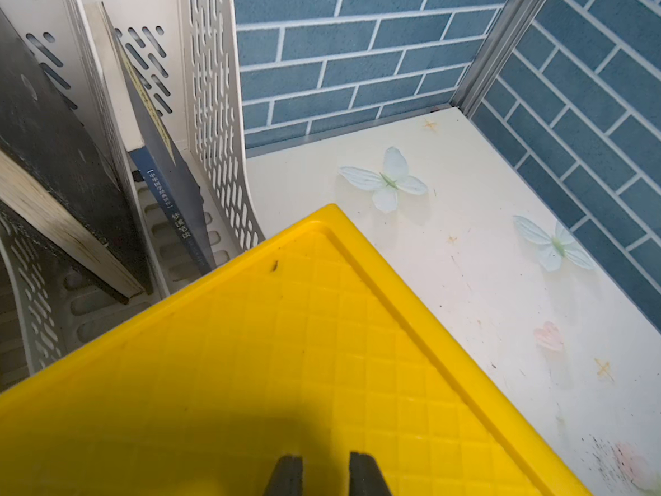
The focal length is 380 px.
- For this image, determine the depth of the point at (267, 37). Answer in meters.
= 0.380
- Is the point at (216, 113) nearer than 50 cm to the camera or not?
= yes
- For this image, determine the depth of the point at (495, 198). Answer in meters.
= 0.516
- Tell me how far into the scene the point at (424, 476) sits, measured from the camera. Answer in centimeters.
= 10.5
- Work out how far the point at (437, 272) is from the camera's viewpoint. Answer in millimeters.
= 430
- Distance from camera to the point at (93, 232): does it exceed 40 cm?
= no
